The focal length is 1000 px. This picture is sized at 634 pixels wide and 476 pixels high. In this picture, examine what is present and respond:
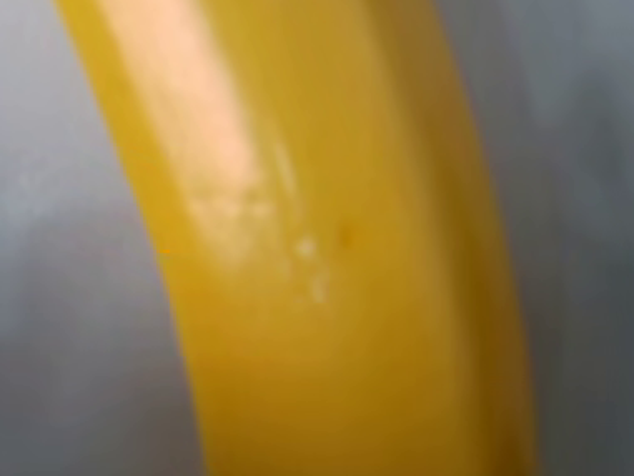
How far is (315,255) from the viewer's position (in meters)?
0.09

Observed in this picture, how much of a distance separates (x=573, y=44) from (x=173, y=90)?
0.06 m

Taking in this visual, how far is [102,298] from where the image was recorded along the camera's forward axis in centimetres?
12.7

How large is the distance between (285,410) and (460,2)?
0.06 m

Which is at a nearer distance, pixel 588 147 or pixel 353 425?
pixel 353 425

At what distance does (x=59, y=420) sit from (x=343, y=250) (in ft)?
0.19

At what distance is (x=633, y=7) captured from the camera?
4.76 inches

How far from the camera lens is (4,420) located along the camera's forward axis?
0.13m

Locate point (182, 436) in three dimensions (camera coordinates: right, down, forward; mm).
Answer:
(-18, 26, 131)

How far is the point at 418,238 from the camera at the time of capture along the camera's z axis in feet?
0.30

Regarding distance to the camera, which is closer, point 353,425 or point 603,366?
point 353,425

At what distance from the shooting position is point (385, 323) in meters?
0.09

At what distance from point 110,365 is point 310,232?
50 mm

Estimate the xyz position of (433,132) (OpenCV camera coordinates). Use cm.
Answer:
(1.1, -1.0, 9.3)

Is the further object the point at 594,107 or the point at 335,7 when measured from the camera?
the point at 594,107

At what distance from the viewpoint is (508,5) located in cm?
12.1

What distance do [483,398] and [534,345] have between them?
0.04 meters

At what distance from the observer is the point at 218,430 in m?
0.10

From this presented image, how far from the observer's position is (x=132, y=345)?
12.8cm

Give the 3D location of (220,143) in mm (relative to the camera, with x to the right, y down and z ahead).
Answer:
(-9, -8, 90)
